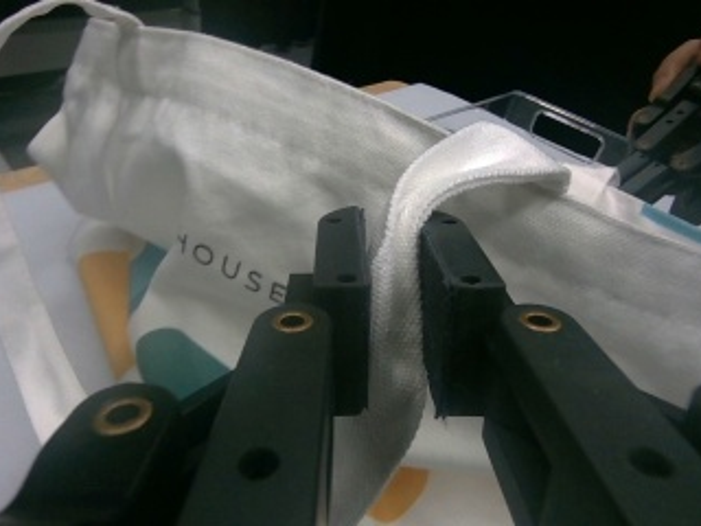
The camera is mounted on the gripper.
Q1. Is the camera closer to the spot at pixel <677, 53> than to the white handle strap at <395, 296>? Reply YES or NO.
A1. NO

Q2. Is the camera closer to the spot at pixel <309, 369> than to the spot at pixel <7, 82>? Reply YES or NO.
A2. YES

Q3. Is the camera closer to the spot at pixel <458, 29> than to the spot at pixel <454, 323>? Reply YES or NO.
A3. NO

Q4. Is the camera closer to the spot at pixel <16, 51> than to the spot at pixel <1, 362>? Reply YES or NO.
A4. NO

